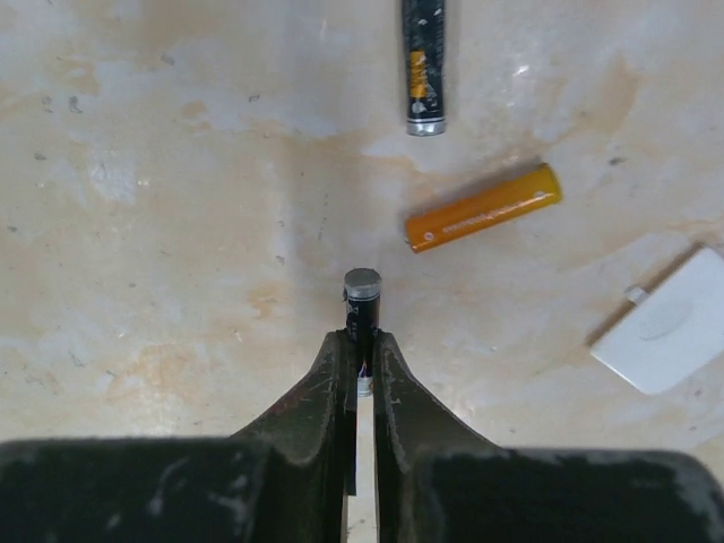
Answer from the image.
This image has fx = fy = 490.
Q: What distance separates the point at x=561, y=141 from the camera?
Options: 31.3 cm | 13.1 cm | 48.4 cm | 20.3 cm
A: 13.1 cm
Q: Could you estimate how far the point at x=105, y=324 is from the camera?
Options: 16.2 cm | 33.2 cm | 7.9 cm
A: 16.2 cm
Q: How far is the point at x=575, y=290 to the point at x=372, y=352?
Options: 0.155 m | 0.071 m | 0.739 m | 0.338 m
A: 0.071 m
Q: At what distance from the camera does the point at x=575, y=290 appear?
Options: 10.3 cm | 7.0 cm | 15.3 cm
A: 15.3 cm
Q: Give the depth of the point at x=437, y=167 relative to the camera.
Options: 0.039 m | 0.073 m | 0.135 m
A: 0.135 m
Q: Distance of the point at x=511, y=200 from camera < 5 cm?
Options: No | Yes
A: No
